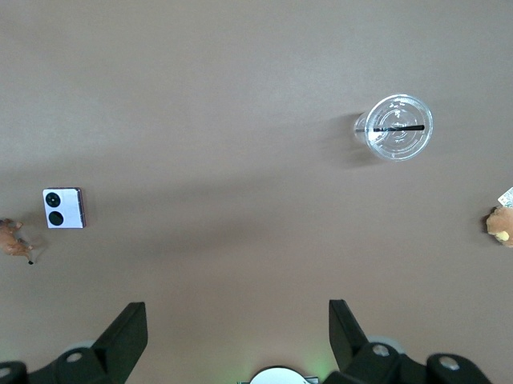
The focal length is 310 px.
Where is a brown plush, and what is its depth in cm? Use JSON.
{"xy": [499, 223], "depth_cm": 59.1}
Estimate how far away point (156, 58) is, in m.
0.576
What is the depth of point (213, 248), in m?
0.651
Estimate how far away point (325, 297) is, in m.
0.663
